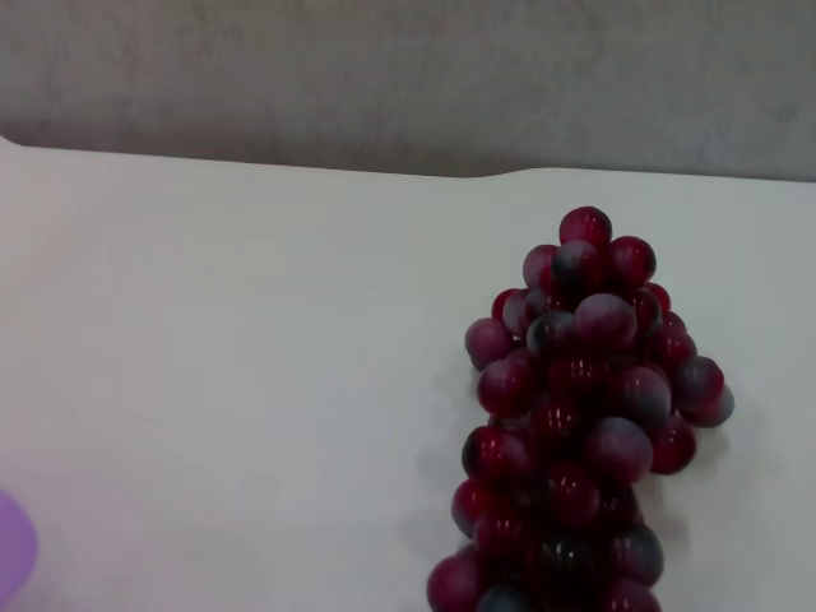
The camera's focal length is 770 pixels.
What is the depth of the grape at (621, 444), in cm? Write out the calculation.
Physical size ≈ 1.6 cm
Endpoints: (608, 476), (631, 422)
Size in pixels = √((631 − 608)² + (476 − 422)²) = 59 px
Distance from the camera = focal length × physical size / size in pixels = 770 × 1.6 / 59 = 20.9 cm
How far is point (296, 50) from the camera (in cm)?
49.5
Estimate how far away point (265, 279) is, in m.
0.378
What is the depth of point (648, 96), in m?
0.457
